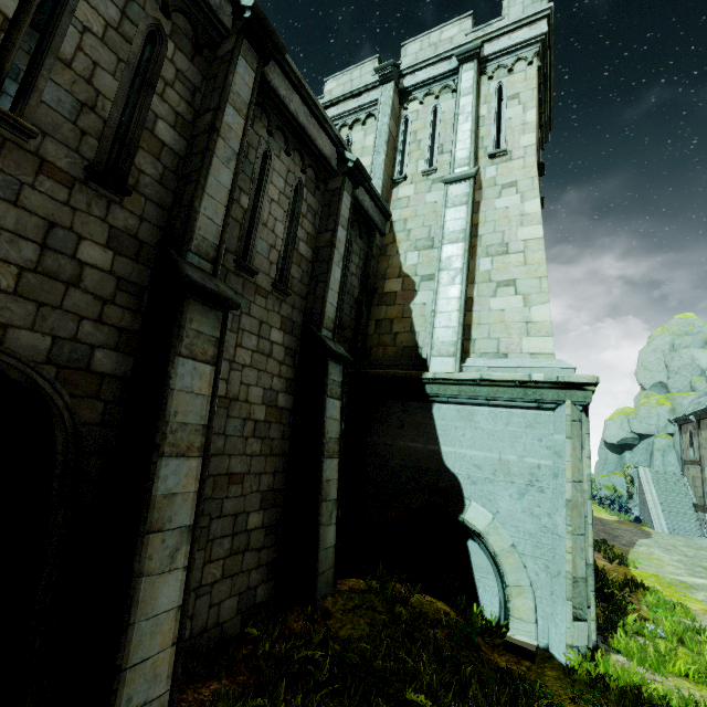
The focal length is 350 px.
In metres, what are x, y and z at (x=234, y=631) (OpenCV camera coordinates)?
(-1.82, 4.27, 5.43)

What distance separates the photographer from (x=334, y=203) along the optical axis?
26.4ft

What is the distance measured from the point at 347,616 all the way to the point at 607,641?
513 centimetres

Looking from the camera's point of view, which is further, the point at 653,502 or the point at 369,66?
the point at 653,502

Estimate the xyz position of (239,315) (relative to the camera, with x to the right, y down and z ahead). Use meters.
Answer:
(-1.94, -0.65, 6.01)

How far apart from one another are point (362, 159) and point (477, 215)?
16.6ft

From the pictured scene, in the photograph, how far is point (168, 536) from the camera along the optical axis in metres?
3.83

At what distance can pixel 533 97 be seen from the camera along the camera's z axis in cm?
969

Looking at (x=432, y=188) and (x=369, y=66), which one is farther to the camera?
(x=369, y=66)

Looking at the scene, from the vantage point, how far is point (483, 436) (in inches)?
297

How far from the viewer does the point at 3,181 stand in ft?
11.3

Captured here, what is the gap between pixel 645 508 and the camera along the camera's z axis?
80.9 feet

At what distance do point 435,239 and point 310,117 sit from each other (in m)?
4.36

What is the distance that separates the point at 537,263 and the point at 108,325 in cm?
848

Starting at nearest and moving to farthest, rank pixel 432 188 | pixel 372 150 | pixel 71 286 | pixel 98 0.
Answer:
1. pixel 71 286
2. pixel 98 0
3. pixel 432 188
4. pixel 372 150

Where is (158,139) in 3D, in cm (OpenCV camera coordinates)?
(-266, -292, 483)

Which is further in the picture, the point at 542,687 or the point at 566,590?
the point at 566,590

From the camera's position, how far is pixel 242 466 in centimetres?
582

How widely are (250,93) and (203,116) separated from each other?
0.97 metres

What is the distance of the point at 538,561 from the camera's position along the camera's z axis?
21.5ft

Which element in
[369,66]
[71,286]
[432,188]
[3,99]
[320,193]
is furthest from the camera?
[369,66]

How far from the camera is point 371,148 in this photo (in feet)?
39.8

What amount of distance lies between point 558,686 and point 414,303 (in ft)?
25.3
